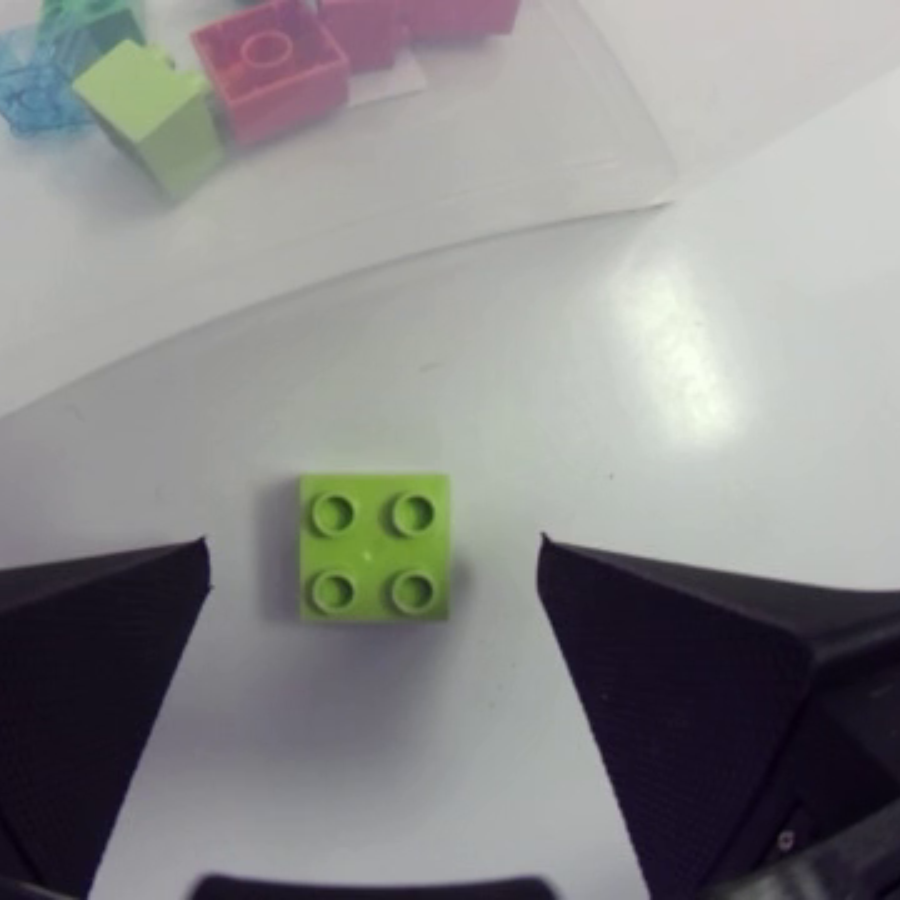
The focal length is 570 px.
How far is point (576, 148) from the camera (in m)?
0.142
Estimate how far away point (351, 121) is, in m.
0.142
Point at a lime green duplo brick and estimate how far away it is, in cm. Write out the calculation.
Position in the image: (376, 516)
Opposite edges: (301, 548), (448, 548)
Apparent size = 448 - 301 = 147 px
True size ≈ 3.0 cm
Distance = focal length * true size / apparent size = 570 * 3.0 / 147 = 11.6 cm
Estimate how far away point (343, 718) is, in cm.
12.8
